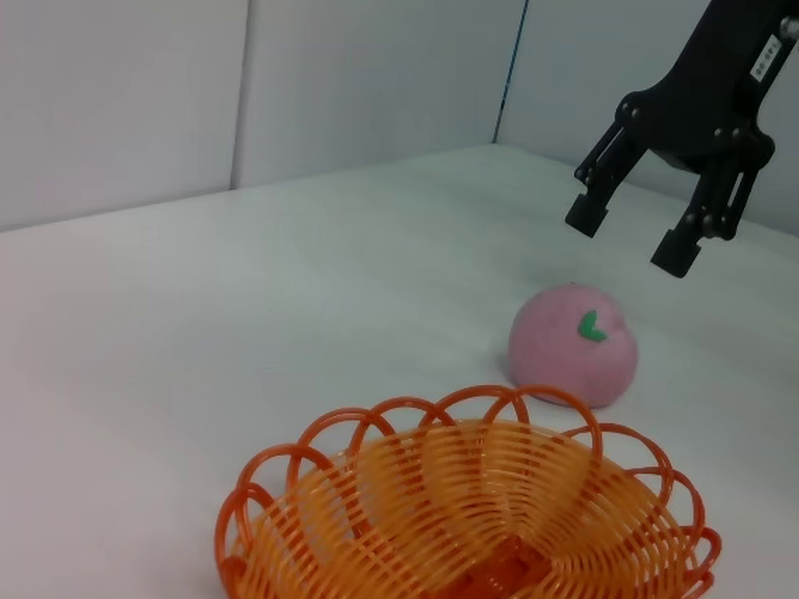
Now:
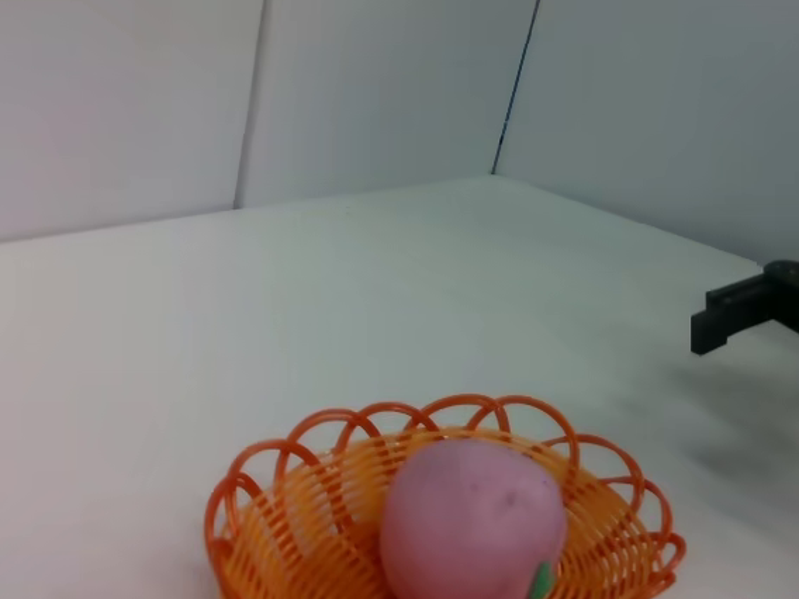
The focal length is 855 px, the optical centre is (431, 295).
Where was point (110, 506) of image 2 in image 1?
[115, 517]
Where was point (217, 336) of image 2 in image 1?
[219, 327]
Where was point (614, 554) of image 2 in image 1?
[643, 550]
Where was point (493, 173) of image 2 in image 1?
[494, 142]
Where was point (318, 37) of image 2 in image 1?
[311, 7]
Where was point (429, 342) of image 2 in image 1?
[438, 324]
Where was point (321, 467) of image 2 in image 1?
[335, 470]
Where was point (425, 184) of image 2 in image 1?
[425, 156]
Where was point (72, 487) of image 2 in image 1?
[74, 497]
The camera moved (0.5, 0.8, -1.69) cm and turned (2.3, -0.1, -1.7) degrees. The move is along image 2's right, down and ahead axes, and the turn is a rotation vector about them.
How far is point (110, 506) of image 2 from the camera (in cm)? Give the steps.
Match in image 1: (115, 517)
Lens distortion: small
With the camera's turn undone = (115, 517) rotated by (-2.3, 0.1, 1.7) degrees = (106, 544)
Shift in y = 544 - 506 = 38 px
Pixels from centre = 544 - 295 = 249 px
Depth = (focal length * move down - pixels from centre * move ahead) / shift = (855 * 0.8 - 249 * (-1.69)) / 38 = (684 - (-420.81)) / 38 = 1104.81 / 38 = 29.1 cm
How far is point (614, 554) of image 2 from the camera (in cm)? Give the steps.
Match in image 1: (643, 550)
Lens distortion: small
With the camera's turn undone = (643, 550) rotated by (-2.3, 0.1, 1.7) degrees = (639, 594)
Shift in y = 594 - 554 = 40 px
Pixels from centre = 594 - 295 = 299 px
Depth = (focal length * move down - pixels from centre * move ahead) / shift = (855 * 0.8 - 299 * (-1.69)) / 40 = (684 - (-505.31)) / 40 = 1189.31 / 40 = 29.7 cm
